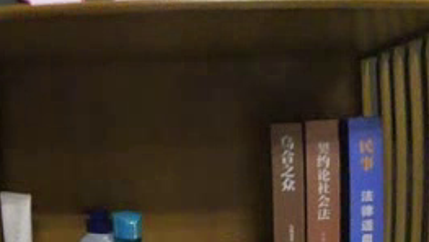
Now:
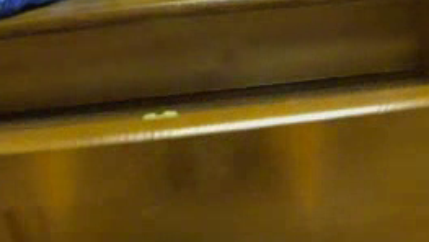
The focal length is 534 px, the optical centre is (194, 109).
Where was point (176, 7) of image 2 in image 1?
out of view
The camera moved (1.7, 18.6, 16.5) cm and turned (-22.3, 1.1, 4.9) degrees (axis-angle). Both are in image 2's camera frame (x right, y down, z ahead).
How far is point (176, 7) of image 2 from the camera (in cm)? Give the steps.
In image 1: out of view, so can't triangulate
Estimated depth: about 31.2 cm
